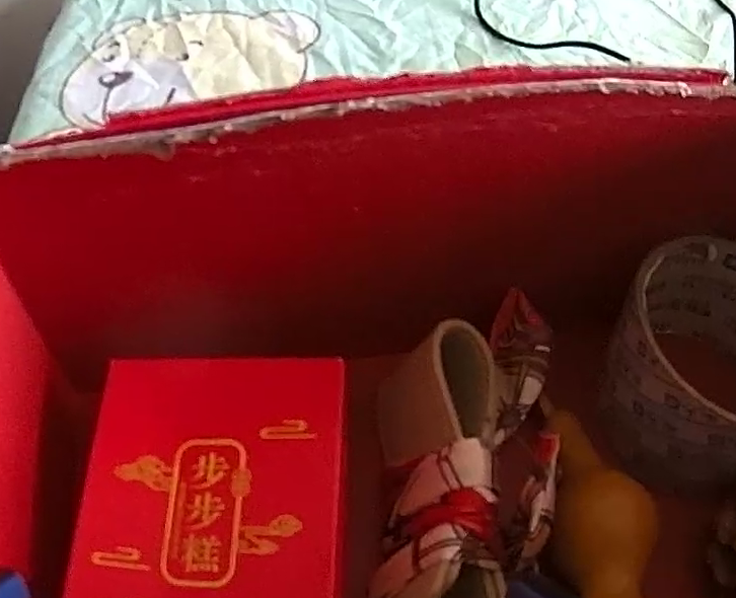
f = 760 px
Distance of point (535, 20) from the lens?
45.1 centimetres
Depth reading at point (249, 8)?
45.6 centimetres
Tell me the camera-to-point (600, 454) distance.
26.6 centimetres
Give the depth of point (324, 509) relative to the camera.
21.1 centimetres
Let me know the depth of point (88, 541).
20.3 centimetres
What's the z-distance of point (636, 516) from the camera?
21.9 centimetres
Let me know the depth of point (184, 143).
19.4 centimetres
